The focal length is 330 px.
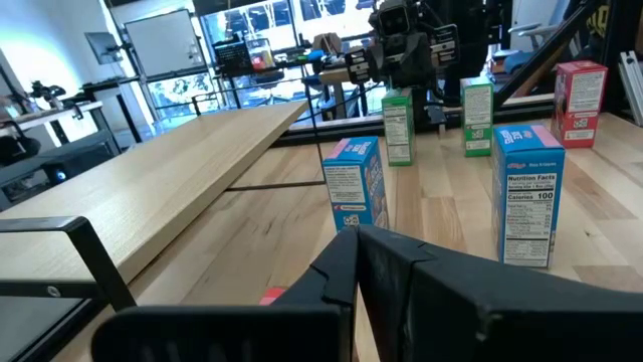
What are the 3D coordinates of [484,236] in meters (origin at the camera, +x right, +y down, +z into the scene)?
(0.180, 0.059, 0.364)

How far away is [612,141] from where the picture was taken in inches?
20.34

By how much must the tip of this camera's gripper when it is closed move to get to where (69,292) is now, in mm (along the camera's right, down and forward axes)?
(-144, 38, 59)

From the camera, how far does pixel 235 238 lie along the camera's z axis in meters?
0.466

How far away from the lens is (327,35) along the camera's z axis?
3145mm

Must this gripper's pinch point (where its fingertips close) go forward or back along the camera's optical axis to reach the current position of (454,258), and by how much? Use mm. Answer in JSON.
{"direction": "back", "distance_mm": 45}

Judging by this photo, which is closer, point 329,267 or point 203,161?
point 329,267

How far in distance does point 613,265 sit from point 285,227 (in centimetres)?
36.2

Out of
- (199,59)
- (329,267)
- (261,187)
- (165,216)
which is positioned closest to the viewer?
(329,267)

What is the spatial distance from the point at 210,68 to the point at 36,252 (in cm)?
373.5

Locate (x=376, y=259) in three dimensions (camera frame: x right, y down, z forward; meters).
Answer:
(0.012, 0.018, 0.078)

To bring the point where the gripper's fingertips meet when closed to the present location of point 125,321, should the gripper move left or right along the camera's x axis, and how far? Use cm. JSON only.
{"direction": "left", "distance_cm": 3.2}

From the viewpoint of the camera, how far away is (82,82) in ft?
12.283

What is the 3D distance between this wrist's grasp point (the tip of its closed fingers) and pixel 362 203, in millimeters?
222

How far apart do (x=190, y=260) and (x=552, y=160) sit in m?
0.423

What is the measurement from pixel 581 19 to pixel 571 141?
250 mm

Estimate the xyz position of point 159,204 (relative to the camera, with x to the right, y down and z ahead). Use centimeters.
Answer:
(-12.0, 1.5, 23.6)

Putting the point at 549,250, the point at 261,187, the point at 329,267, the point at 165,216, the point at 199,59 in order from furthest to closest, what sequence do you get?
the point at 199,59
the point at 261,187
the point at 549,250
the point at 165,216
the point at 329,267

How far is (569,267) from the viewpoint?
301 millimetres

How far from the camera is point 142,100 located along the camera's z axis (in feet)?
12.888

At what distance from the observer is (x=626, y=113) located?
0.591 meters

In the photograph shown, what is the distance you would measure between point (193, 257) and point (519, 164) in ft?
1.309

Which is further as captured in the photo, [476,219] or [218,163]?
[476,219]

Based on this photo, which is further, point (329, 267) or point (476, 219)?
point (476, 219)

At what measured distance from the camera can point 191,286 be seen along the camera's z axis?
387 mm

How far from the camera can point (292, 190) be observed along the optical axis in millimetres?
573

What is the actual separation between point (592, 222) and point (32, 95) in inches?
158.78
